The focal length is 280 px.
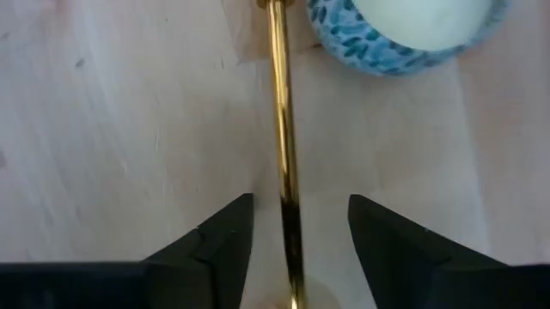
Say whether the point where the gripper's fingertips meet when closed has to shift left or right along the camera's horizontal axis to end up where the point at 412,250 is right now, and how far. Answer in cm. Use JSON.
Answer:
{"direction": "right", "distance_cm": 2.2}

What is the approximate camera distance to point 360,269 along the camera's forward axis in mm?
123

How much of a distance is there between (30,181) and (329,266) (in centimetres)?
11.9

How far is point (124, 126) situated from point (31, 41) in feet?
0.131

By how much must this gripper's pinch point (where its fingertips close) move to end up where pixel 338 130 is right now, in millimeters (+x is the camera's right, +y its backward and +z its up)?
(15, -4, 30)

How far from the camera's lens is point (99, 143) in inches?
3.94

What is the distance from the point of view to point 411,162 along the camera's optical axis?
121 millimetres

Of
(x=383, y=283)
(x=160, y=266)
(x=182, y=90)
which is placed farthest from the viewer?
(x=182, y=90)

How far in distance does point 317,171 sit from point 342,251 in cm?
3.7

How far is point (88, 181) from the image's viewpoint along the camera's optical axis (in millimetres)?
101

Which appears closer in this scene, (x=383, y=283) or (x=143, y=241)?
(x=383, y=283)

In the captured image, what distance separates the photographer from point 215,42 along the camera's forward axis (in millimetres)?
103

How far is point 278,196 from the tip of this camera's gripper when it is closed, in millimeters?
11

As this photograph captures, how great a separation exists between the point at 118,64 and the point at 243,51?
4.5 centimetres

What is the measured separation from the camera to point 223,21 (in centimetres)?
10.2

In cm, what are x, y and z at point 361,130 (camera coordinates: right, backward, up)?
(3.5, -11.6, 1.1)

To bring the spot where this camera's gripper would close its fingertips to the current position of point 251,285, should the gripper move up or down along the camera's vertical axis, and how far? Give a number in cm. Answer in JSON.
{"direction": "down", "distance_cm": 3.4}

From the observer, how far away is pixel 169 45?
0.100 metres

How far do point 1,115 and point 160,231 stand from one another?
0.066 m

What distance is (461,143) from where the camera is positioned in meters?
0.124

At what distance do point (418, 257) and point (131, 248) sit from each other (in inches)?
3.90

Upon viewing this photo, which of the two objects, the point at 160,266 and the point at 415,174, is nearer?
the point at 160,266

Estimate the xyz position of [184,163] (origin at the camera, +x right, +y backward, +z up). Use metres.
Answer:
(-0.035, -0.106, -0.002)

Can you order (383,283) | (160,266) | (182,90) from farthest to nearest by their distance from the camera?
(182,90) > (383,283) > (160,266)

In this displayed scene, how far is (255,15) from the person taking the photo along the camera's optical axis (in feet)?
0.341

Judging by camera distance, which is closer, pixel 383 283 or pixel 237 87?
pixel 383 283

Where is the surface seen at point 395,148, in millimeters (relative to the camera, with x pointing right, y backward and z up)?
(51, -119, 4)
